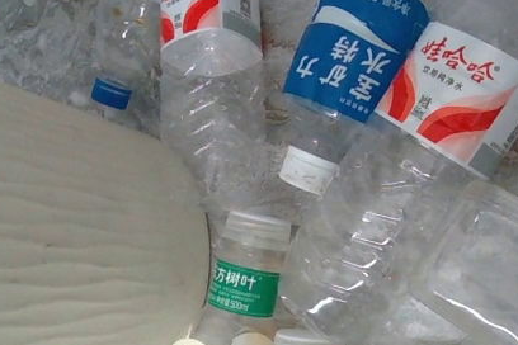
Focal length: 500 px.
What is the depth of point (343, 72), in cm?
25.1
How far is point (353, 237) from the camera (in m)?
0.248
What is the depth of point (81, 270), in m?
0.256
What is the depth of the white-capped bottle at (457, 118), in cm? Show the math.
Actual span ≈ 6.0 cm
Endpoints: (396, 80), (508, 150)
Span in the image = sqrt((508 - 396)^2 + (150 - 80)^2) = 132 px
Distance = focal length * actual span / span in the image = 500 * 6.0 / 132 = 22.7 cm
